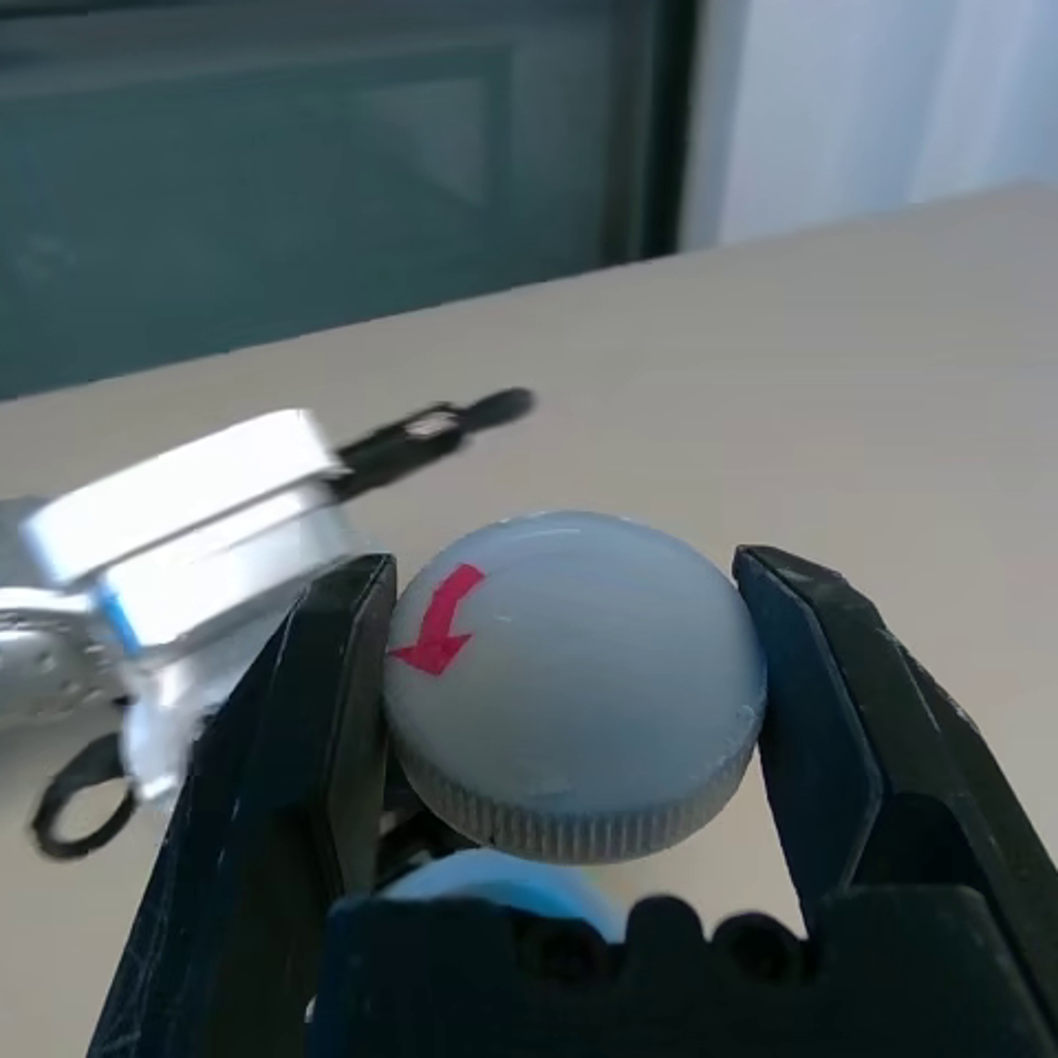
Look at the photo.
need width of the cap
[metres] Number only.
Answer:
0.050
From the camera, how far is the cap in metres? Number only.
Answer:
0.112
